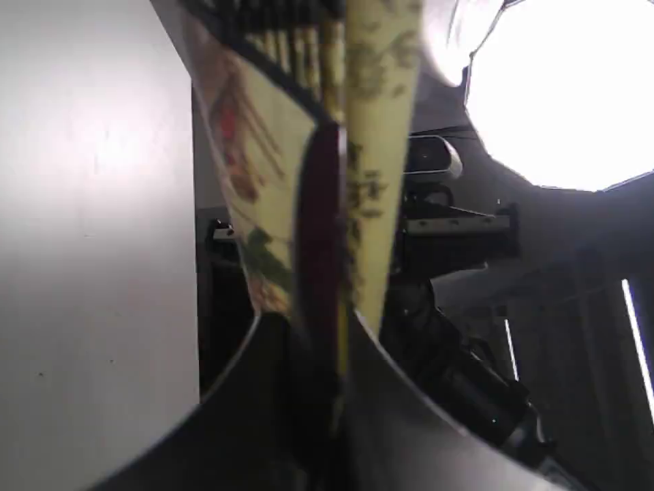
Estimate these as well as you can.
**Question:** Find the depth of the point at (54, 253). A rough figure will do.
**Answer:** 337 mm.

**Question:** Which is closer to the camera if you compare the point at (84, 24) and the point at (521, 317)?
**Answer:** The point at (84, 24).

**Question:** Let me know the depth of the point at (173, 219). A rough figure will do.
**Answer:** 591 mm.

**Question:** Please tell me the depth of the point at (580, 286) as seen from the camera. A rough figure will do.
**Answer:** 4397 mm.

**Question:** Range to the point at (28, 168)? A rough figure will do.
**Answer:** 313 mm.

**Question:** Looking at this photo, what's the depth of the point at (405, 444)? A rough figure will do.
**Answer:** 73 mm.

